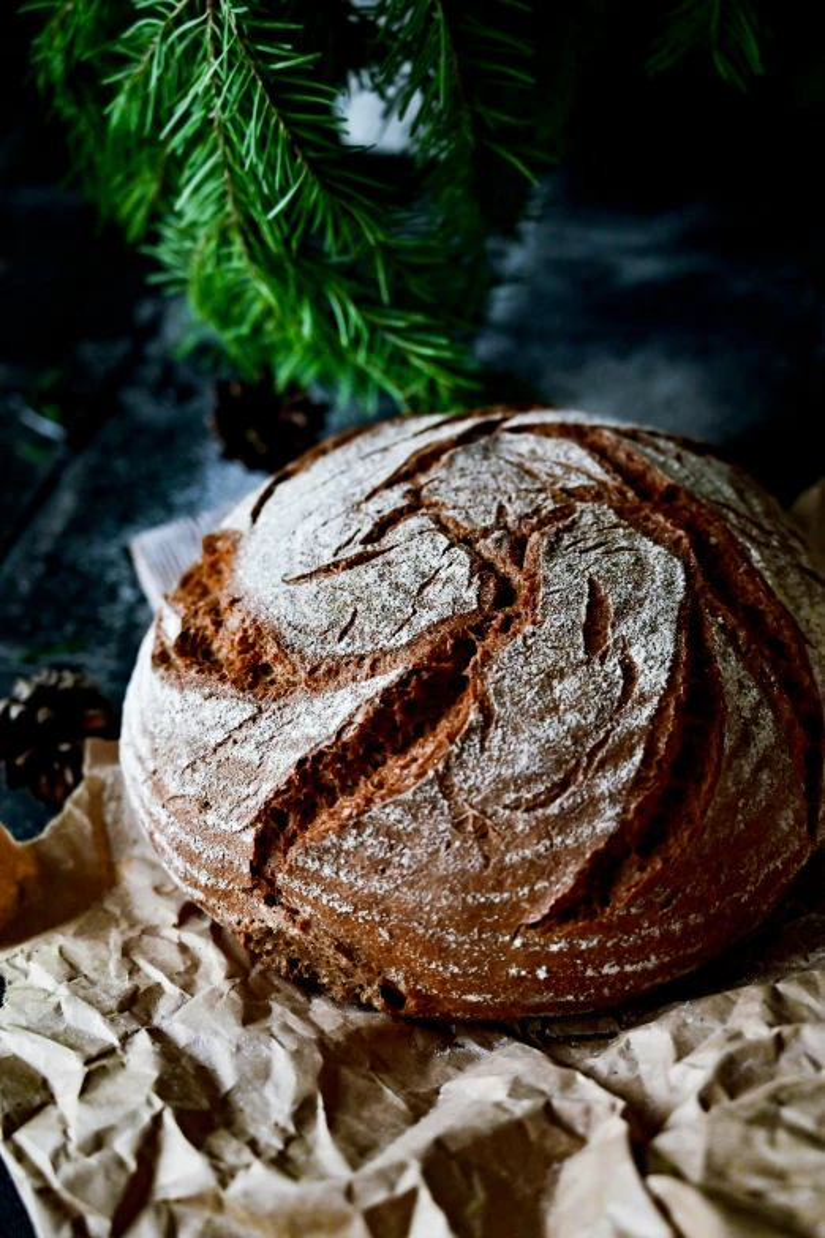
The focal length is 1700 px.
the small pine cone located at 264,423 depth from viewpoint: 26.1 inches
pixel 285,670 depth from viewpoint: 19.9 inches
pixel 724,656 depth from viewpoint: 19.7 inches
